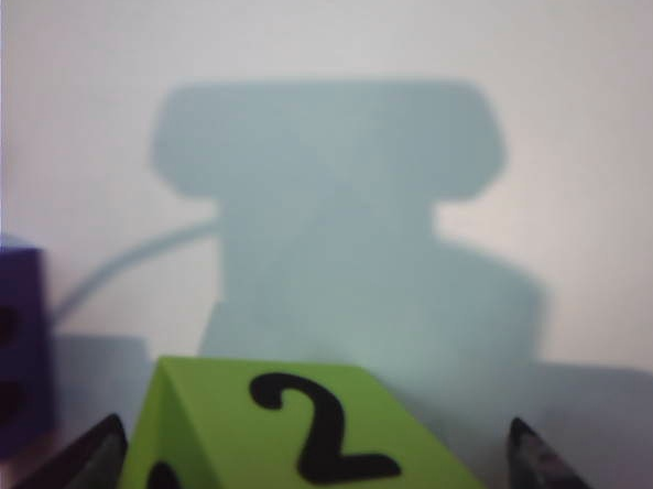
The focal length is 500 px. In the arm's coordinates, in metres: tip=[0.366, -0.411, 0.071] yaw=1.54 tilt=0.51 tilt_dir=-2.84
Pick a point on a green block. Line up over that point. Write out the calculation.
Green block: at (231, 427)
Spot straight below the gripper: (312, 436)
Gap right in the image ≈ -0.010 m
Gap up in the image ≈ 0.007 m
Image right, in the arm's axes = (cos(yaw), sin(yaw)) = (cos(1.54), sin(1.54)) = (0.031, 1.000)
Image up, in the arm's axes = (-sin(yaw), cos(yaw)) = (-1.000, 0.031)
Move = gap right × image right + gap up × image up = -0.010 × (0.031, 1.000) + 0.007 × (-1.000, 0.031) = (-0.007, -0.010) m
Goal = tip + move = (0.366, -0.411) + (-0.007, -0.010) = (0.359, -0.421) m
Length of the move = √((-0.007)² + (-0.010)²) = 0.012 m
Lined up to begin with (within 0.02 m)? 0.012 < 0.02, so yes
